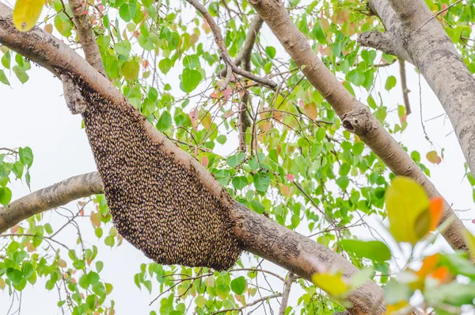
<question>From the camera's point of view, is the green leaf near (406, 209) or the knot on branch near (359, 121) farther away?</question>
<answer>the knot on branch</answer>
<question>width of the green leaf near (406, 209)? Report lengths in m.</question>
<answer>around 0.058 m</answer>
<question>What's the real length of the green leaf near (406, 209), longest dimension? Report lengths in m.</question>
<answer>around 0.097 m</answer>
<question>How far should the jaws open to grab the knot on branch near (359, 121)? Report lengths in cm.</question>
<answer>around 8.9 cm</answer>
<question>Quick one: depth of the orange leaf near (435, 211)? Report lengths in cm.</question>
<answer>around 113.3 cm</answer>
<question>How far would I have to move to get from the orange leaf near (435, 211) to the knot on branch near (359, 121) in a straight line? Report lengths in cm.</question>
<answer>around 129.8 cm</answer>
